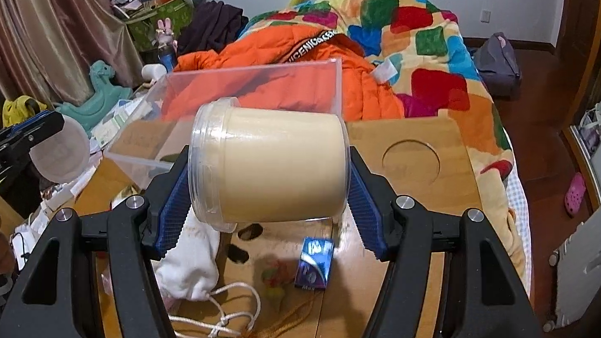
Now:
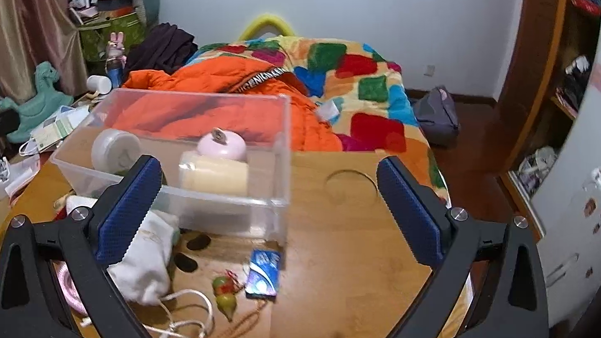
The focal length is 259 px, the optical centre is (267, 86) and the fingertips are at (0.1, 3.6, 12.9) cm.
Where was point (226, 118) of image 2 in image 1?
[277, 92]
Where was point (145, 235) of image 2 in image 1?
[189, 232]
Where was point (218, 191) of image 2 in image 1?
[269, 174]
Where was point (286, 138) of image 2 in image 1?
[339, 107]
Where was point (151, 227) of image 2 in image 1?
[196, 222]
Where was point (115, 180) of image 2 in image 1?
[167, 168]
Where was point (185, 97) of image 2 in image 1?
[234, 75]
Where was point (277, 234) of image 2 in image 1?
[331, 218]
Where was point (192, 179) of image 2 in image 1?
[239, 165]
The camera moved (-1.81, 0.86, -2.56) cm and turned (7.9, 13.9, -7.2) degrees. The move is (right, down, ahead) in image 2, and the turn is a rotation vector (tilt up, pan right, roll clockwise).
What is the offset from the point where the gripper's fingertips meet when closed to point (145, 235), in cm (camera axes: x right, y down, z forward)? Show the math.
Match in image 1: (189, 232)
Lens distortion: too large to triangulate
Depth ≈ 16.1 cm
Right of the camera ≈ -9.5 cm
Down from the camera ≈ 11.7 cm
Offset = (right, down, depth) - fingertips = (-9.5, 11.7, 16.1) - (0.1, 3.6, 12.9) = (-9.6, 8.1, 3.2) cm
Between the fingers? no
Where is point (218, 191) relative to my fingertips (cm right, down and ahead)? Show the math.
Match in image 1: (269, 174)
Lens distortion: too large to triangulate
Depth ≈ 21.3 cm
Right of the camera ≈ -4.3 cm
Down from the camera ≈ 9.3 cm
Offset = (right, down, depth) - fingertips = (-4.3, 9.3, 21.3) - (0.1, 3.6, 12.9) = (-4.4, 5.7, 8.4) cm
Between the fingers? no
